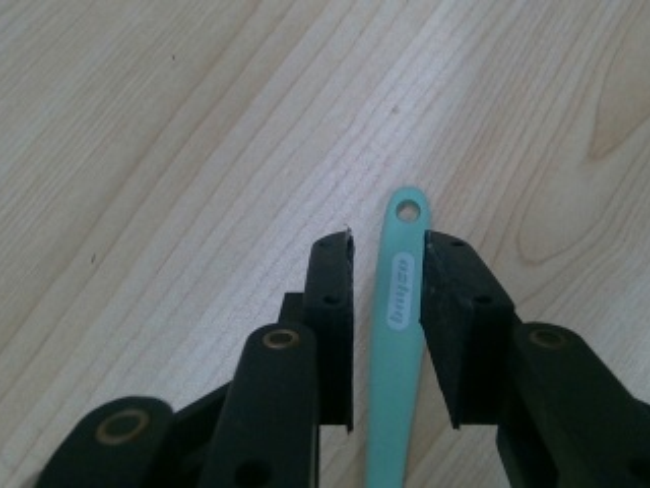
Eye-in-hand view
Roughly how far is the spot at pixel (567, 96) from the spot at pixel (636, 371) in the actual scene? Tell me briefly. Roughly 4 inches.
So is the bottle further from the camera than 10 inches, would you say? I don't see a bottle.
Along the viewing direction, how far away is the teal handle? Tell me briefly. About 6 inches from the camera.
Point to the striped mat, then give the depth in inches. This image doesn't seem to have a striped mat in it.
